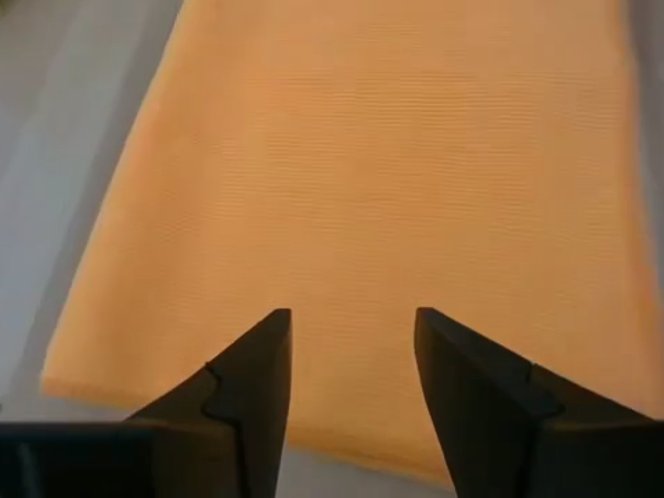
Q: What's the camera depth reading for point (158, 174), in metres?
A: Roughly 0.195 m from the viewpoint.
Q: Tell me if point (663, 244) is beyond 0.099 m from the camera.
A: Yes
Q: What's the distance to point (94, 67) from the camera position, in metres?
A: That's 0.228 m.
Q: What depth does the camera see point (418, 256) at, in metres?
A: Estimated at 0.167 m.
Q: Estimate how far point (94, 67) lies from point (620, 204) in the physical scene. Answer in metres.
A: Around 0.249 m.
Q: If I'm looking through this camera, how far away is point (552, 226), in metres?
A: 0.165 m from the camera.
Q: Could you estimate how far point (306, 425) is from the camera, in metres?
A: About 0.150 m from the camera.
